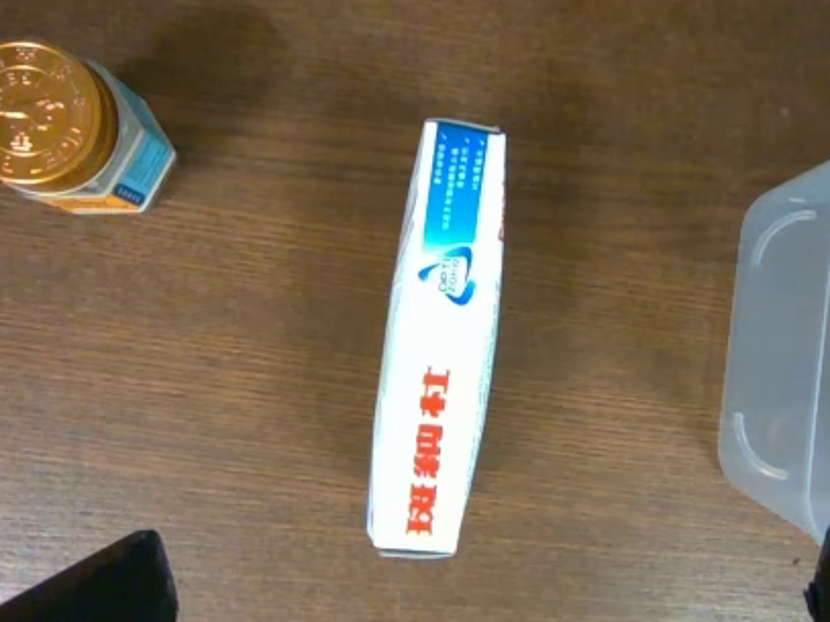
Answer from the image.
Determine the distance from the gold-capped jar at 39,119 to the box at 439,339. Give it in inches.
Answer: 4.7 inches.
Tell me the actual length of the box at 439,339. Give it in inches.
Answer: 4.8 inches.
Tell me the width of the box at 439,339 in the real world. Give it in inches.
Answer: 1.2 inches.
